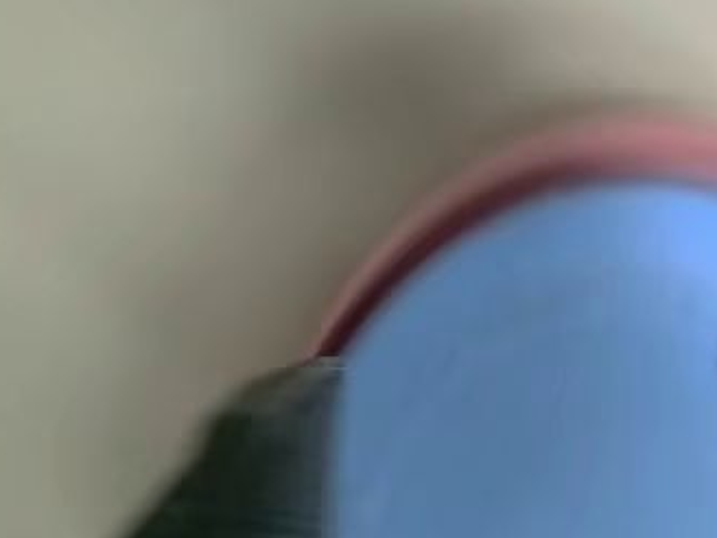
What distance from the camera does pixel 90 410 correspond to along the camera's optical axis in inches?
6.41

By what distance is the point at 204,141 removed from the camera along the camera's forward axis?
17.9 centimetres

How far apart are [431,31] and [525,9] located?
2.6 centimetres

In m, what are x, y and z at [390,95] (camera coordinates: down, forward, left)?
(-0.038, 0.192, -0.007)

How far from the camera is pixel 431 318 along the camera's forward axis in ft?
0.559

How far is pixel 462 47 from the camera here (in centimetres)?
20.0

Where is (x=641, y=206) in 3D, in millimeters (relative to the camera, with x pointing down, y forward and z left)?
(-14, 186, -62)

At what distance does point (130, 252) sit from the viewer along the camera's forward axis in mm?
170

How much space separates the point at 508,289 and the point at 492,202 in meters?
0.022

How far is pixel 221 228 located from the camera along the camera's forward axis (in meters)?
0.176

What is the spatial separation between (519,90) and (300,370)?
124 mm

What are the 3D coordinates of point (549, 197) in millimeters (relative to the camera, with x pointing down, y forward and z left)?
(-15, 185, -42)

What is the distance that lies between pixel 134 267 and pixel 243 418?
96 mm

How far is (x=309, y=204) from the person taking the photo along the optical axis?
18.2 centimetres

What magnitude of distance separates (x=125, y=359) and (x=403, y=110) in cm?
7.9

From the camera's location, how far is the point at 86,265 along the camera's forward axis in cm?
16.8

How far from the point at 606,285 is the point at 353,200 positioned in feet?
0.186

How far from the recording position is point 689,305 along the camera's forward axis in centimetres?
18.3
